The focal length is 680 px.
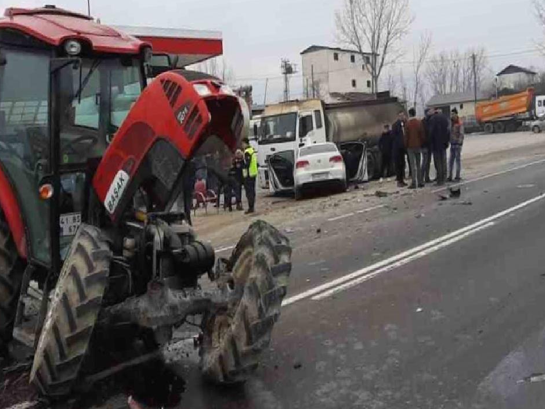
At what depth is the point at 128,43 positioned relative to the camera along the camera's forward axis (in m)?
4.93

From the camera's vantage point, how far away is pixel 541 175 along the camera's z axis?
19.7 metres

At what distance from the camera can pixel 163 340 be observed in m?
5.04

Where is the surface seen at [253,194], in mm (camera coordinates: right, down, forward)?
(-525, -259, 18377)

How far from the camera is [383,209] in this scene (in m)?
14.8

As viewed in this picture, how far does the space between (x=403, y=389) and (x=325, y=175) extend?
1483 cm

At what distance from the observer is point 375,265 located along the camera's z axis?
8896 mm

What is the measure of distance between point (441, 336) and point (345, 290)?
179cm

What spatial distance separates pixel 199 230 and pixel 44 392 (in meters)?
11.3

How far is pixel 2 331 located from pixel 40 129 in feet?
5.53

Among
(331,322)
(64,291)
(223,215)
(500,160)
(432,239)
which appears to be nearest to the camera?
(64,291)

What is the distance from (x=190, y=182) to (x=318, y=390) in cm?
172

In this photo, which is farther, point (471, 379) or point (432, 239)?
point (432, 239)

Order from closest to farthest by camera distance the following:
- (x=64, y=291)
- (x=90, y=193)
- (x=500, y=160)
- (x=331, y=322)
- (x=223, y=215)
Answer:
(x=64, y=291)
(x=90, y=193)
(x=331, y=322)
(x=223, y=215)
(x=500, y=160)

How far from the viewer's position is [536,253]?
30.1 feet

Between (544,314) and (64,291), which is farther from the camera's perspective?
(544,314)

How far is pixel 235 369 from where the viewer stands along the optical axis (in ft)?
15.2

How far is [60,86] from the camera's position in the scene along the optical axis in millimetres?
4655

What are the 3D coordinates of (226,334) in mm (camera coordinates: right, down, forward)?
(-318, 896, 4691)

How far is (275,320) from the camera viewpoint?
4706 mm

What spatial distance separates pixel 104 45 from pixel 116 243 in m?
1.41

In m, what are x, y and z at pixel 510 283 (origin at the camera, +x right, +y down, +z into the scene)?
(2.54, 0.85, 7.65)

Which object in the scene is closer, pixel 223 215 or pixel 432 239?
pixel 432 239
